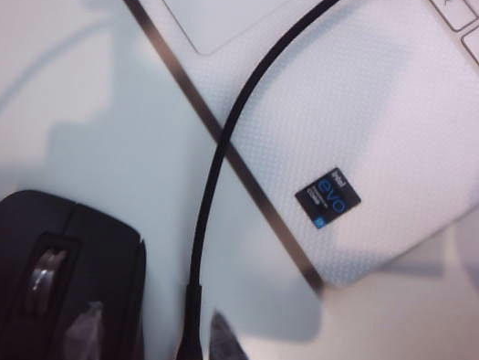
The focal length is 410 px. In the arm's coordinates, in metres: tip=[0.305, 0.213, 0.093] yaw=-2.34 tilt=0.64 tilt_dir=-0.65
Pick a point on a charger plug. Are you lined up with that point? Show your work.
Charger plug: pixel (190, 350)
Where the gripper would land if it went straight down: (181, 271)
Error right in the image ~ 0.005 m
Error up in the image ~ -0.025 m
Image right, in the arm's axes = (cos(yaw), sin(yaw)) = (cos(-2.34), sin(-2.34)) = (-0.696, -0.718)
Image up, in the arm's axes = (-sin(yaw), cos(yaw)) = (0.718, -0.696)
Move = error right * image right + error up * image up = 0.005 * (-0.696, -0.718) + (-0.025) * (0.718, -0.696) = (-0.021, 0.014) m
New position = tip + move = (0.305, 0.213) + (-0.021, 0.014) = (0.284, 0.227) m
Distance to move = sqrt((-0.021)**2 + 0.014**2) = 0.025 m
Lined up (within 0.02 m)? 0.025 >= 0.02, so no
